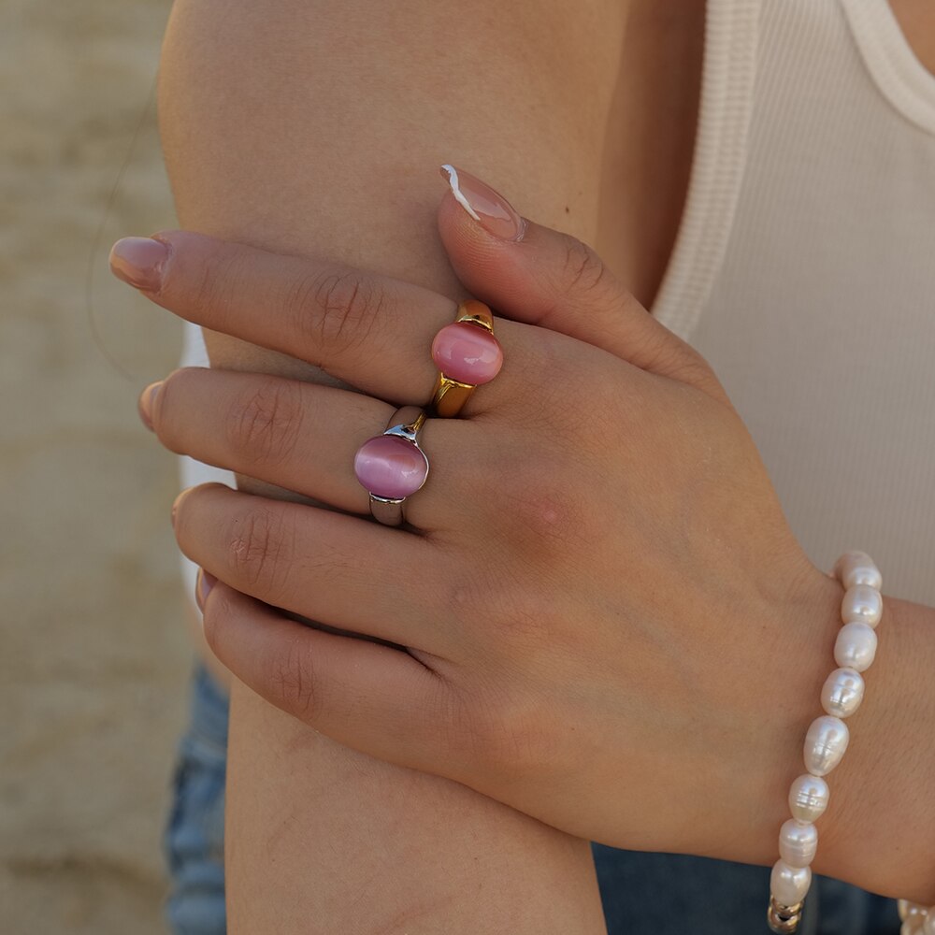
(1) How far does the gold ring near x=448, y=384 lie from the point of view of this shot? Answer in a sentence.
Solution: The gold ring near x=448, y=384 sits about 0.261m away.
(2) Find the depth of the silver ring near x=383, y=476. Answer in a sentence.
Solution: Its depth is about 0.257m.
(3) Tell me how far it is between the silver ring near x=383, y=476 and the gold ring near x=448, y=384. Tell me briefly.
Solution: Roughly 0.019m.
(4) Camera-to-pink oval stone near x=390, y=467 range? Tell me briefly.
Solution: About 0.256m.
(5) What depth would a depth sensor at the camera report for the point at x=325, y=76? Tell me briefly.
Solution: 0.277m from the camera.
(6) how far away is the point at x=536, y=630 from the camera in this shot
Tell me briefly.
Solution: 0.262m or so.
(7) Quick one: depth of the point at x=703, y=455? Answer in a sentence.
Solution: It's 0.278m away.
